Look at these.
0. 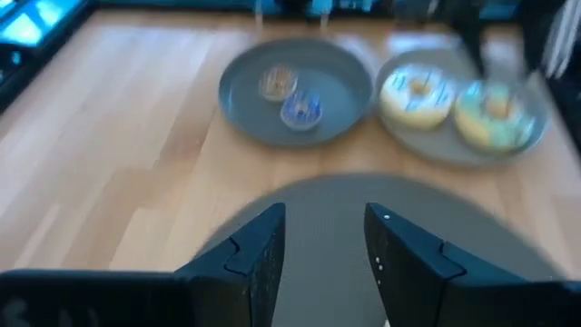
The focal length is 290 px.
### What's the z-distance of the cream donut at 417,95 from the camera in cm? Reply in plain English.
The cream donut at 417,95 lies at roughly 34.8 cm from the camera.

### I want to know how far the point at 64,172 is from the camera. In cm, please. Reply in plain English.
The camera sees the point at 64,172 at a depth of 33.9 cm.

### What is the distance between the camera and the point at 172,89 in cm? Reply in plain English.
From the lens, the point at 172,89 is about 41.4 cm away.

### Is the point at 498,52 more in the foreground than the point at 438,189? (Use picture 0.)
no

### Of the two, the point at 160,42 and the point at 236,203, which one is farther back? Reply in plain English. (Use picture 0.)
Seen from the camera, of the point at 160,42 and the point at 236,203 the further one is the point at 160,42.

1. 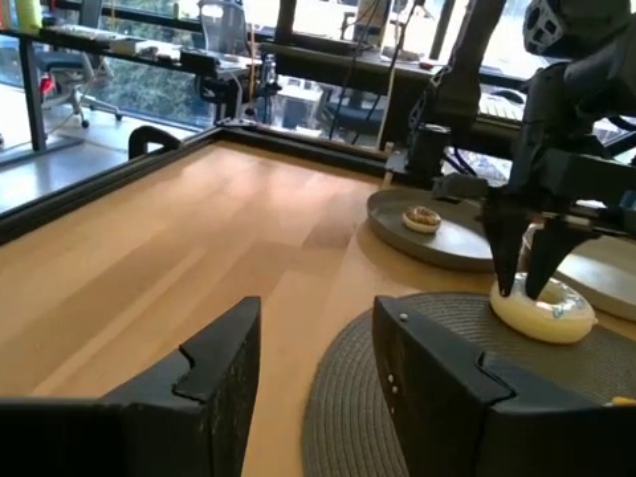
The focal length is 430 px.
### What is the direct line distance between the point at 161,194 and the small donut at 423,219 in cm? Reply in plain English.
In the real scene, the point at 161,194 and the small donut at 423,219 are separated by 33.3 cm, point to point.

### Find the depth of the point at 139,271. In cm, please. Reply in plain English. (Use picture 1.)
The camera is separated from the point at 139,271 by 37.2 cm.

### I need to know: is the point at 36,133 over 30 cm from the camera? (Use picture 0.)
yes

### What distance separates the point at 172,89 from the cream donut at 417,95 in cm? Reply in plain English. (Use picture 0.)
The cream donut at 417,95 lies at a distance from the point at 172,89 of about 32.6 cm.

